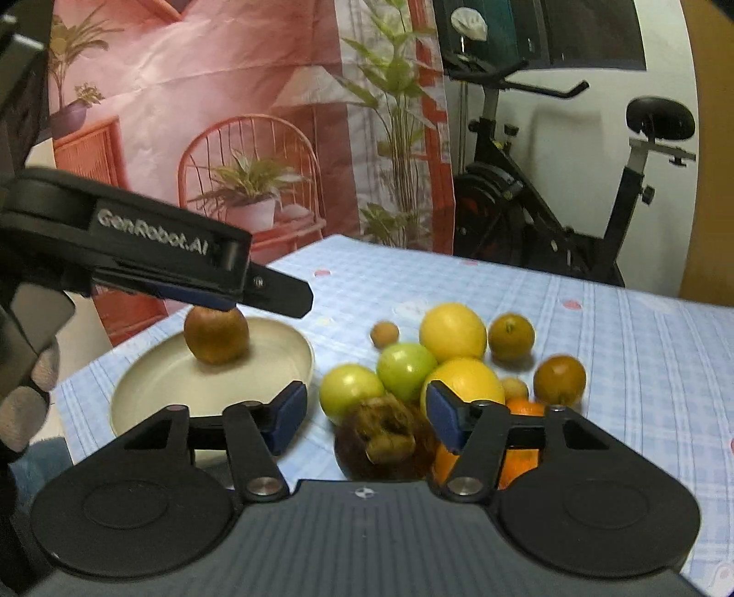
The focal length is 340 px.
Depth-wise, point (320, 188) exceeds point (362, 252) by thirty-eight centimetres.
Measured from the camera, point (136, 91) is sixty centimetres away.
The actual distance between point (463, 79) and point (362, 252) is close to seventy-four centimetres.
